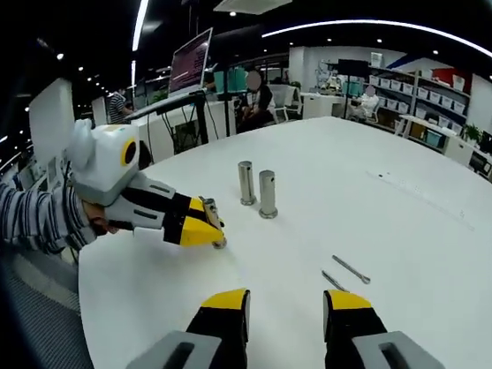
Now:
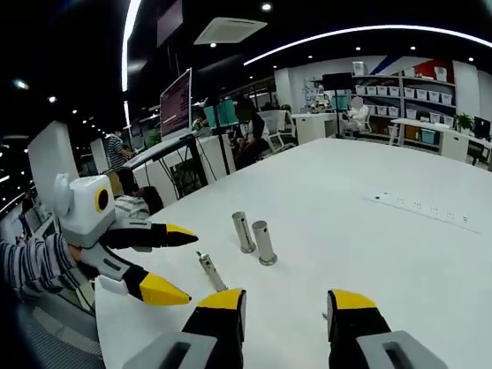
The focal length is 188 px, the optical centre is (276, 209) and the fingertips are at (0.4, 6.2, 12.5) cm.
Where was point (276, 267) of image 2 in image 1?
[276, 220]
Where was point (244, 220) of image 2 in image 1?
[250, 169]
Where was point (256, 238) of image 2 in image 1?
[261, 187]
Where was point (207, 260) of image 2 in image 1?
[211, 204]
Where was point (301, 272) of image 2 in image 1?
[300, 231]
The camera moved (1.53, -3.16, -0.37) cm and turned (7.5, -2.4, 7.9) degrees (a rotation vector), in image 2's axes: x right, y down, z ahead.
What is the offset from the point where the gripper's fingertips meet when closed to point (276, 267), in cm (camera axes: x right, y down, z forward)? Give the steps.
Match in image 1: (276, 220)
Lens distortion: small
Corrected for the turn = (276, 220) rotated by (-7.5, 2.4, -7.9) degrees = (287, 244)
Parallax in y = 244 - 267 = -23 px
Pixels from centre = 244 - 209 = 35 px
Depth = (focal length * move down - pixels from centre * move ahead) / parallax = (188 * (-3.16) - 35 * (-0.37)) / (-23) = (-594.08 - (-12.95)) / (-23) = -581.13 / (-23) = 25.3 cm
Right of the camera ~ 0.1 cm
Down from the camera ~ 8.1 cm
Offset = (right, down, depth) - fingertips = (0.1, 8.1, 25.3) - (0.4, 6.2, 12.5) = (-0.3, 1.9, 12.8) cm
Between the fingers? no
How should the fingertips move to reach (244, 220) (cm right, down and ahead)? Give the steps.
Match in image 1: (250, 169)
Lens distortion: small
Corrected for the turn = (250, 169) rotated by (-7.5, 2.4, -7.9) degrees = (255, 198)
Parallax in y = 198 - 220 = -22 px
Pixels from centre = 198 - 209 = -11 px
Depth = (focal length * move down - pixels from centre * move ahead) / parallax = (188 * (-3.16) - (-11) * (-0.37)) / (-22) = (-594.08 - 4.07) / (-22) = -598.15 / (-22) = 27.2 cm
Right of the camera = (x - centre x) * depth / focal length = (244 - 276) * 27.2 / 188 = -4.6 cm
Down from the camera = (y - centre y) * depth / focal length = (220 - 209) * 27.2 / 188 = 1.6 cm
Offset = (right, down, depth) - fingertips = (-4.6, 1.6, 27.2) - (0.4, 6.2, 12.5) = (-5.0, -4.6, 14.7) cm
Between the fingers? no
